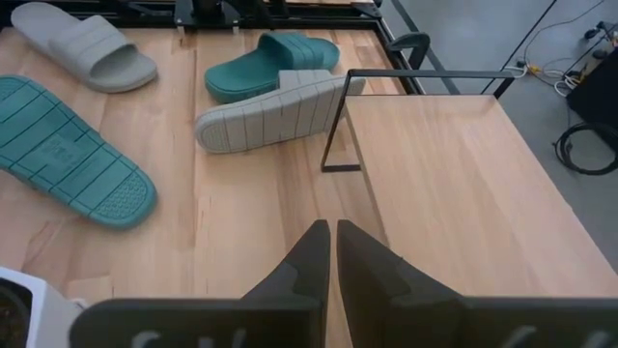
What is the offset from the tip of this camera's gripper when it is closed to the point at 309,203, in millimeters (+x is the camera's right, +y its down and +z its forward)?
(-6, 20, 332)

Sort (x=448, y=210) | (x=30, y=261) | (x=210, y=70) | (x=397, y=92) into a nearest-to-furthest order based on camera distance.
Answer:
(x=448, y=210), (x=30, y=261), (x=210, y=70), (x=397, y=92)

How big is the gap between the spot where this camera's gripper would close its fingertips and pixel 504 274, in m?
0.223

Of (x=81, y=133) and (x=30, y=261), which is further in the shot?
(x=81, y=133)

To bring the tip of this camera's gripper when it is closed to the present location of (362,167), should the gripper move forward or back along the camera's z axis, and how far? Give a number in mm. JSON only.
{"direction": "forward", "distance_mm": 202}

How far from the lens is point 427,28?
8.288 ft

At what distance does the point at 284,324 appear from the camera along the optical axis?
35 mm

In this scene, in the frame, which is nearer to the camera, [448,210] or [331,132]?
[448,210]

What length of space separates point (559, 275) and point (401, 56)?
52.1cm

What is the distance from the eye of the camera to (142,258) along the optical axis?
370 millimetres

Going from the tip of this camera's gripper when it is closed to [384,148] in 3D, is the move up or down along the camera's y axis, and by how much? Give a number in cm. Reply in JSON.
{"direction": "up", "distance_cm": 4.7}

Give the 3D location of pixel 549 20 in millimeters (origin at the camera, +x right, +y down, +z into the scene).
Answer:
(2119, -1350, 2689)

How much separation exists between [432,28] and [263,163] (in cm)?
262.3

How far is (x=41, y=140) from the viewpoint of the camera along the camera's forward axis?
37.3 centimetres

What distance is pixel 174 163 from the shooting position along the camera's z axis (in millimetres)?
451

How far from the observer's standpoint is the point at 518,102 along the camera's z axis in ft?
6.372

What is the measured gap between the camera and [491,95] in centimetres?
39.3

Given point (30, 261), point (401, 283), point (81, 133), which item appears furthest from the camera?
point (81, 133)

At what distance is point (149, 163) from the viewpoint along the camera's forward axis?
0.445 meters

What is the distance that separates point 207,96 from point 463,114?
40.0cm

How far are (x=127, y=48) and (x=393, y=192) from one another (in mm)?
509

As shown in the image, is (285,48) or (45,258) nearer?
(45,258)

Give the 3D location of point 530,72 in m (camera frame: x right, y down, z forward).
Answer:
(1.579, -0.733, 2.176)

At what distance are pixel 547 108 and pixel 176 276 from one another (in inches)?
92.61

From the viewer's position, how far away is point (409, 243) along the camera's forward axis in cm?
26.3

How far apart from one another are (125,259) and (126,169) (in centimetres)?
10.9

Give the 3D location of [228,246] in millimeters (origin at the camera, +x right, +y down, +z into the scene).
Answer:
(-98, 87, 392)
